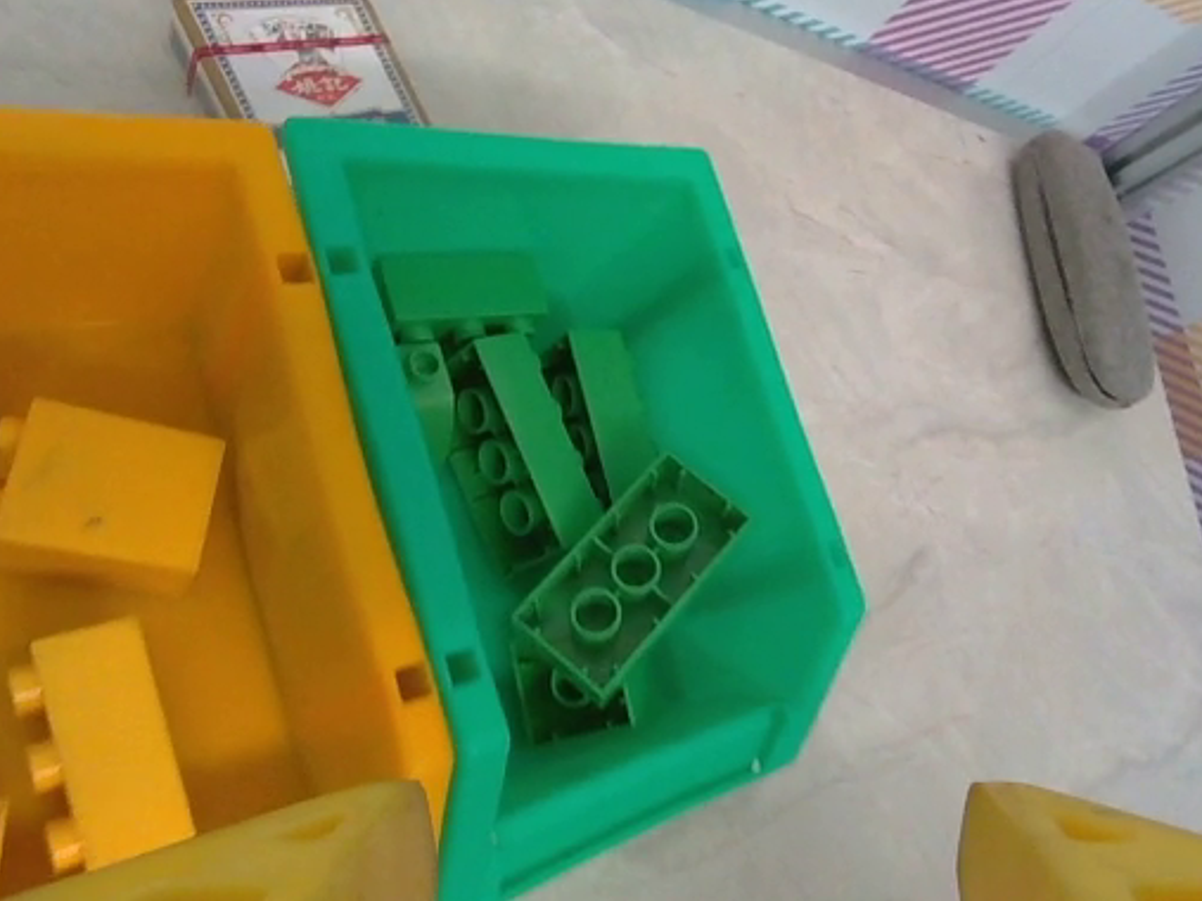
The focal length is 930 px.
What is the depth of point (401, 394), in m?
0.19
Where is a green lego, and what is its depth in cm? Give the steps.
Position in the image: (612, 596)
Endpoints: (555, 666), (700, 479)
Apparent span = sqrt((700 - 555)^2 + (666 - 479)^2) = 237 px
True span ≈ 6.4 cm
Depth = focal length * true span / apparent span = 930 * 6.4 / 237 = 25.1 cm
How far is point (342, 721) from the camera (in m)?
0.20
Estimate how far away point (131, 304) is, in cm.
22.5
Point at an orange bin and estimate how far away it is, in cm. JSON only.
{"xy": [131, 271], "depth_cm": 21.3}
